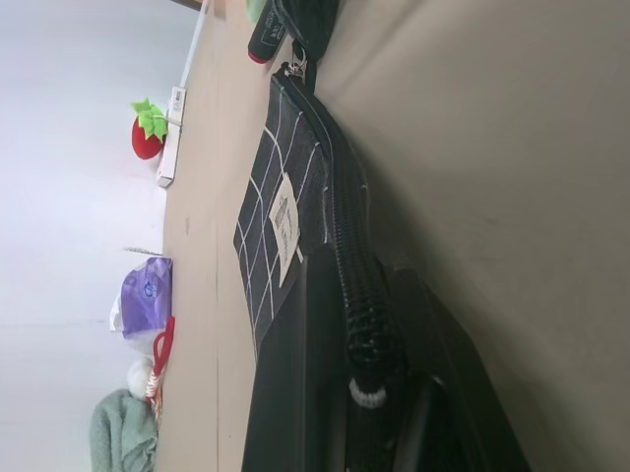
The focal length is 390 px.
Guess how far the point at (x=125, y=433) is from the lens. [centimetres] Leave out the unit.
52.0

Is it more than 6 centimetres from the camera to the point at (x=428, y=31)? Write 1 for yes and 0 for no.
1

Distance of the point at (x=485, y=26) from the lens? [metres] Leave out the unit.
0.108

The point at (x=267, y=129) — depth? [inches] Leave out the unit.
8.3

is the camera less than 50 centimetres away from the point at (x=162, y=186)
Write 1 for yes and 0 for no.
0

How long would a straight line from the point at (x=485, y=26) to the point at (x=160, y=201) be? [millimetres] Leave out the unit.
767

